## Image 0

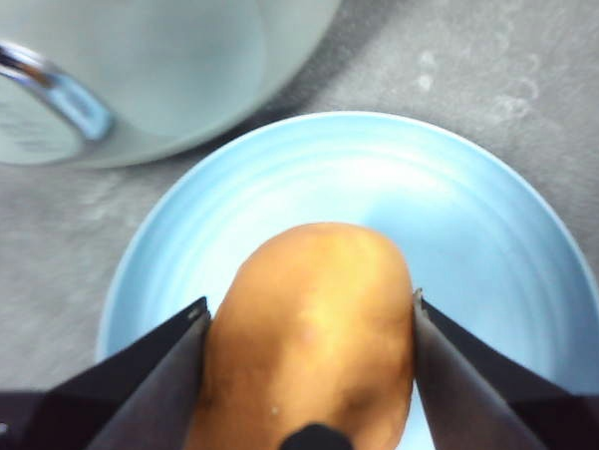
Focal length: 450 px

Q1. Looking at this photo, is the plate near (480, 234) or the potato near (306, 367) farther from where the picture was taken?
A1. the plate

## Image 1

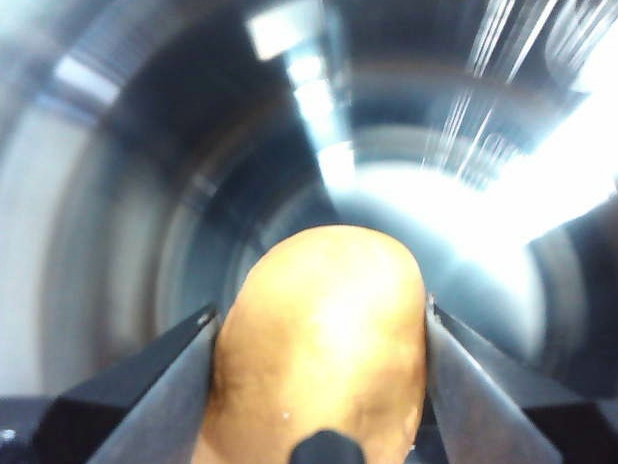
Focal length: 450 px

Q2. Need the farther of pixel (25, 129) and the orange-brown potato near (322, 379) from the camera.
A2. pixel (25, 129)

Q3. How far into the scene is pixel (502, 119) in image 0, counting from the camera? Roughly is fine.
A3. 22 cm

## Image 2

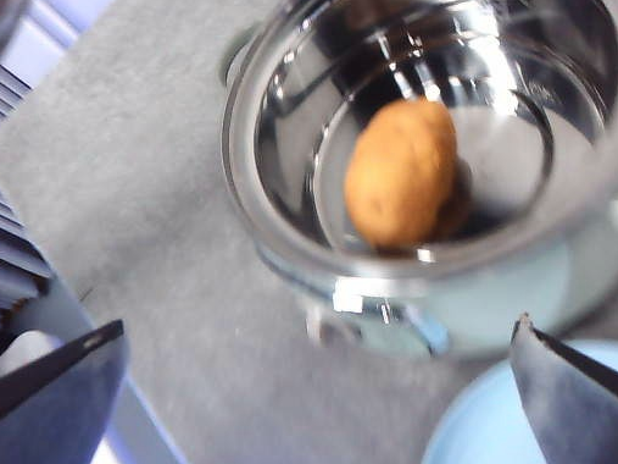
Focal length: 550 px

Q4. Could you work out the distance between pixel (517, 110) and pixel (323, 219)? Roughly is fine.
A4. 15 cm

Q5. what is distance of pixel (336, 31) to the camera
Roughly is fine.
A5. 38 cm

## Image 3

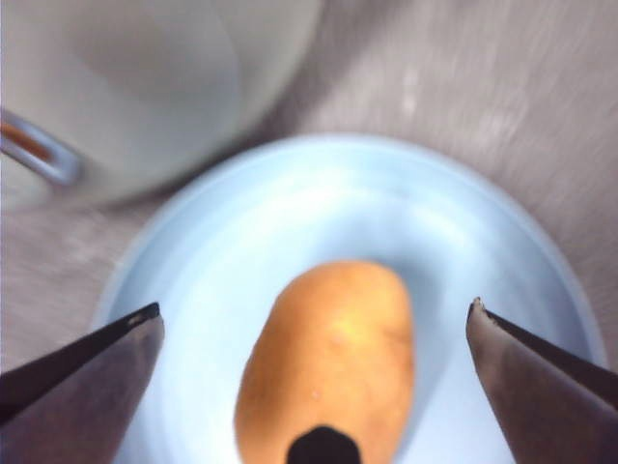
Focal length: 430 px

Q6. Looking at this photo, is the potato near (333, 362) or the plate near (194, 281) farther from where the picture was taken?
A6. the plate

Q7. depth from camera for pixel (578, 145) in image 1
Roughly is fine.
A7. 17 cm

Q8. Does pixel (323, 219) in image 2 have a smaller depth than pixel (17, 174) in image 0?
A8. no

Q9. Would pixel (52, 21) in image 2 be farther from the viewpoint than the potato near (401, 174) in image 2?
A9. yes

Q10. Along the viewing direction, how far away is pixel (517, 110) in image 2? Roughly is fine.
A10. 37 cm

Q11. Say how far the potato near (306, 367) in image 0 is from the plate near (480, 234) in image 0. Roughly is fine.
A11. 14 cm

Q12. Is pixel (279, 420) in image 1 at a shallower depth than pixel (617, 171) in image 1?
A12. yes

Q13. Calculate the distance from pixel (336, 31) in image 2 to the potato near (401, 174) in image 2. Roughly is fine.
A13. 13 cm

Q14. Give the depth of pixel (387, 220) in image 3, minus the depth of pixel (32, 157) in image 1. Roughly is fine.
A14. 7 cm

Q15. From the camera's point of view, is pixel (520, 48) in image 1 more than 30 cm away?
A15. no

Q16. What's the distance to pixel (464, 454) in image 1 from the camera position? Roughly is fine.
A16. 11 cm

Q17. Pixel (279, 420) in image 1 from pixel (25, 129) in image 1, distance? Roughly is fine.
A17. 11 cm

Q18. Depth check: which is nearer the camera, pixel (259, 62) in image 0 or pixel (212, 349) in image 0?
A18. pixel (212, 349) in image 0

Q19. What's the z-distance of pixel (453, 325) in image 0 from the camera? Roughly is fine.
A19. 11 cm

